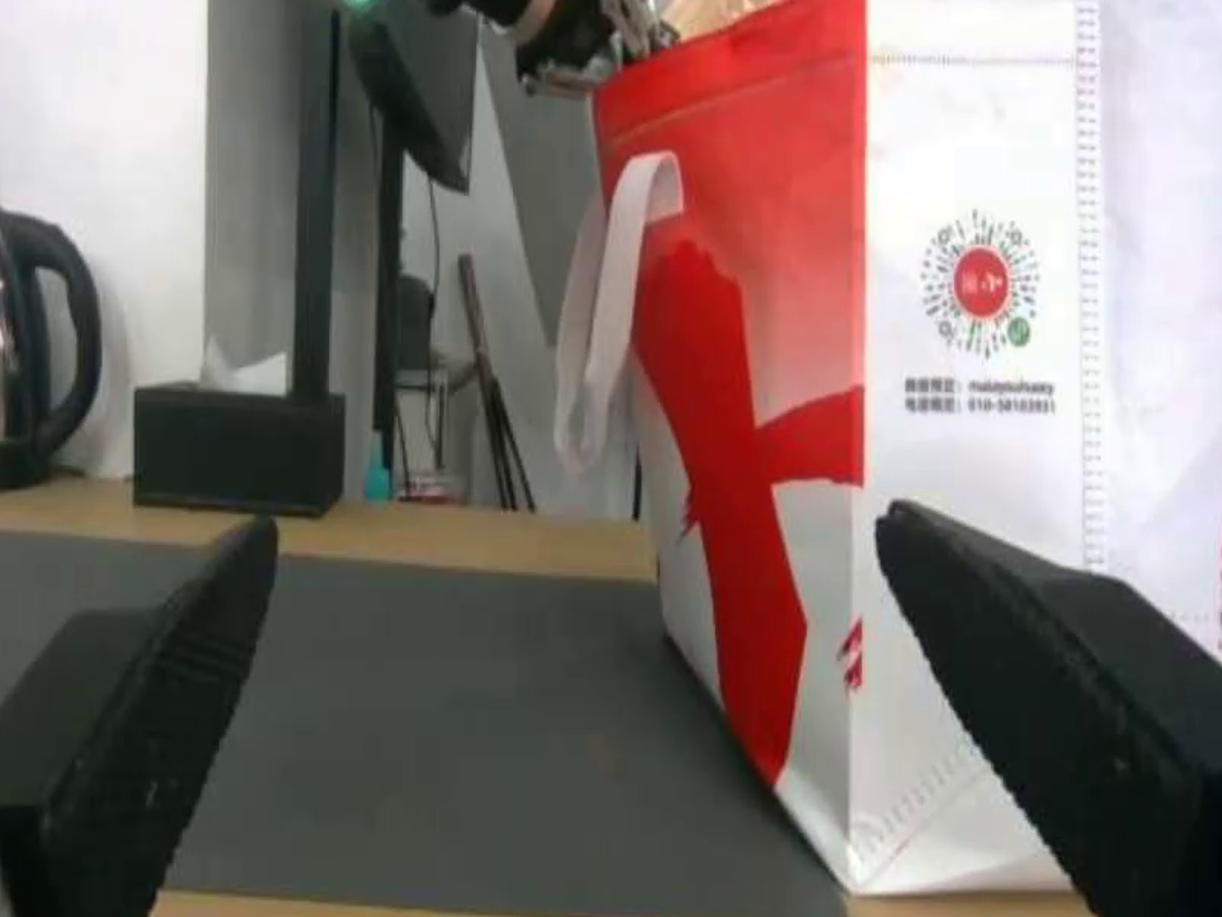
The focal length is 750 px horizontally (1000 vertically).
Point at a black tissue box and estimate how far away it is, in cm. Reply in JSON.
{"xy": [215, 450], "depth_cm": 79.1}
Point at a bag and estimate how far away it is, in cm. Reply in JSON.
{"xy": [919, 248], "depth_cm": 29.8}
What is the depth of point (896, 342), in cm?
29.9
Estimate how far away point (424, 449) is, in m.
2.134
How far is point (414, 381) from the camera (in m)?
2.059
